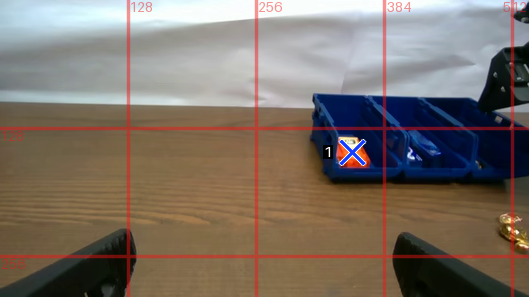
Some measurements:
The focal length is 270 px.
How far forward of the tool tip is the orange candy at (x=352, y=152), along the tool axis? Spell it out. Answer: Twenty-nine centimetres.
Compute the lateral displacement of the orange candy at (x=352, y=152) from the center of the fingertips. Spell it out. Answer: Twelve centimetres to the right.
